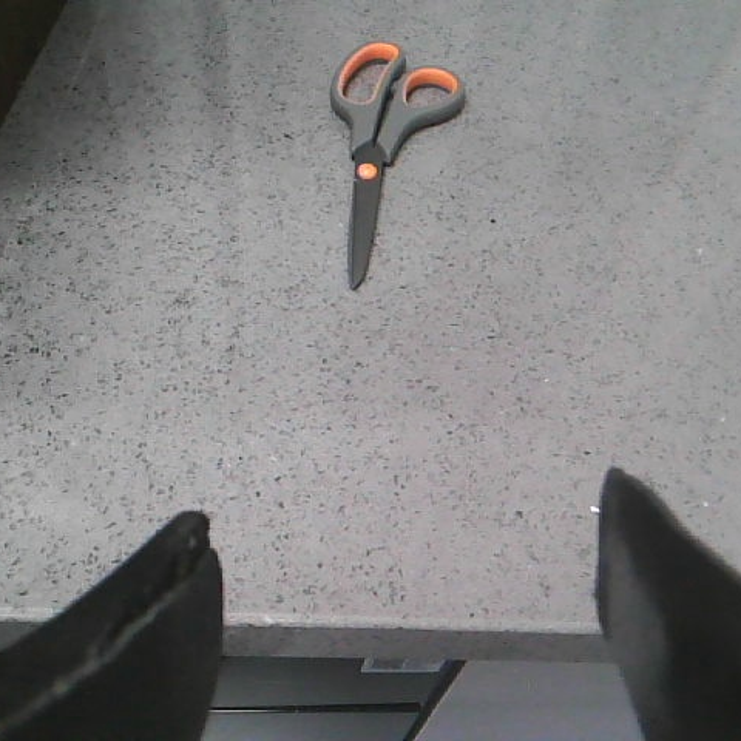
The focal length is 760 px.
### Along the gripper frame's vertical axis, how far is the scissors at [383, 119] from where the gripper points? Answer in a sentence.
For the arm to point straight at the scissors at [383, 119], its up/down shift in the tool frame is 4.2 centimetres up.

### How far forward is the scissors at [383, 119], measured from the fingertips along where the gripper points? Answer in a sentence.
In the pointing direction, the distance still to close between the jaws and the scissors at [383, 119] is 36.5 centimetres.

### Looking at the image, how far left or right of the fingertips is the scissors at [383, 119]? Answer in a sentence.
Laterally, the scissors at [383, 119] lies away from the gripper tips by 1.4 centimetres to the left.

